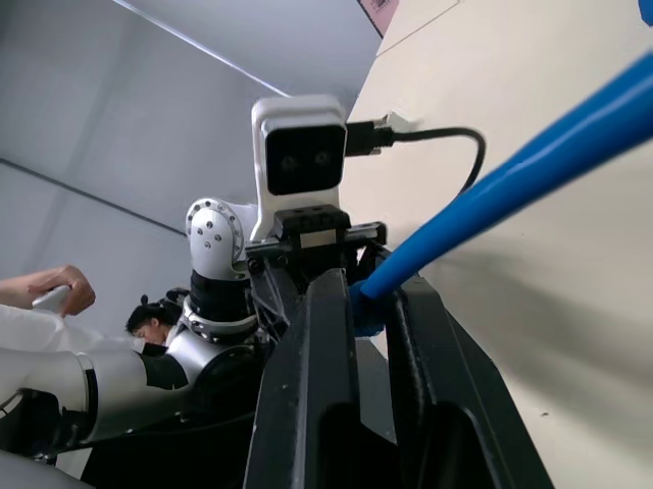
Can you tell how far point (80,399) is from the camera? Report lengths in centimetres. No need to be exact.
28 centimetres
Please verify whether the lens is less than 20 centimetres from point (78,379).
no
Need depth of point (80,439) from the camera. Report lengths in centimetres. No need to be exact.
27 centimetres
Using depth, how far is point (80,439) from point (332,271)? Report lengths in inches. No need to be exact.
11 inches
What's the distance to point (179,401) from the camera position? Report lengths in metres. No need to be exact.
0.32 metres
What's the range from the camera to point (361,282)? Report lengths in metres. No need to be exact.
0.09 metres
